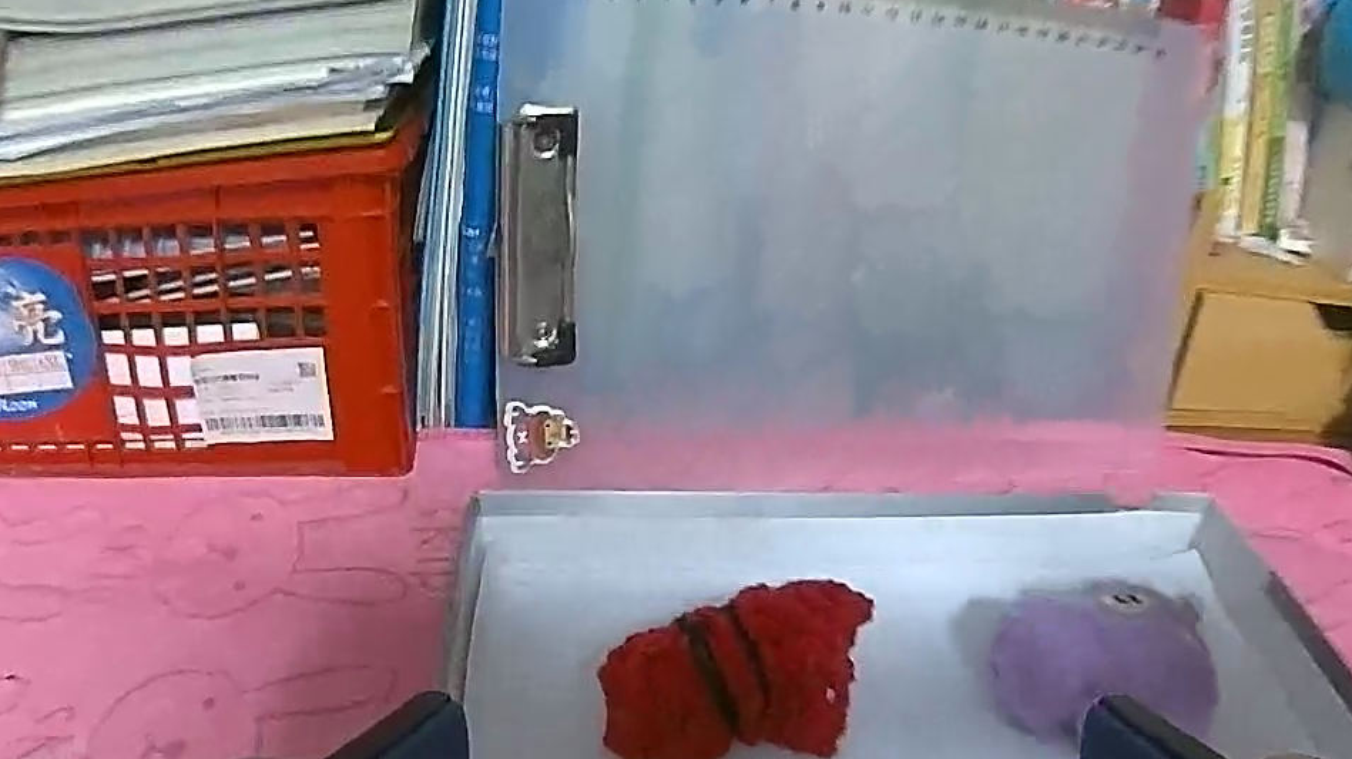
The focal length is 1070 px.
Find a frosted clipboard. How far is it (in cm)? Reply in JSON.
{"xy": [856, 208], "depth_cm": 43.9}
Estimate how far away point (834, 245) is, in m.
0.443
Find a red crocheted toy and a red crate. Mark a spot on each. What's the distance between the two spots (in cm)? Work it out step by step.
Red crocheted toy: at (734, 674), depth ≈ 30.4 cm
Red crate: at (57, 329), depth ≈ 36.9 cm
Offset across the image ≈ 31.1 cm
Depth offset = 36.9 - 30.4 = 6.5 cm
Distance = √(offset across the image² + depth offset²) = √(31.1² + 6.5²) = 31.8 cm
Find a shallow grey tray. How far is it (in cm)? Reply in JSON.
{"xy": [842, 514], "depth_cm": 39.8}
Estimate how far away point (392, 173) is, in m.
0.362
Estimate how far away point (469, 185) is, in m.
0.405
